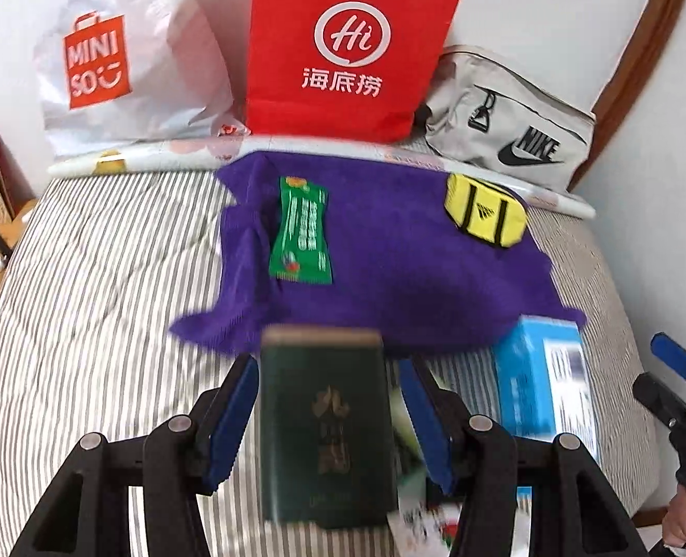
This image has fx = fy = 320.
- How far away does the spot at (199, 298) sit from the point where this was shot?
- About 25.1 cm.
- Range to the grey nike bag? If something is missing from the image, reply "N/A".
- About 38.1 cm.
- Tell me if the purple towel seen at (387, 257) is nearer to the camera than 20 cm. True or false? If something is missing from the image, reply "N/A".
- False.
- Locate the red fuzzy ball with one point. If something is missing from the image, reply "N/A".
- N/A
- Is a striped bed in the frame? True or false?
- True.
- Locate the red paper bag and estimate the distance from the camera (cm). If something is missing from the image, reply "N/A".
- (346, 50), 29.4 cm
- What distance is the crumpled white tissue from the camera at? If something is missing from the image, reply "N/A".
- N/A
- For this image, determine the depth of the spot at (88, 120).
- About 23.2 cm.
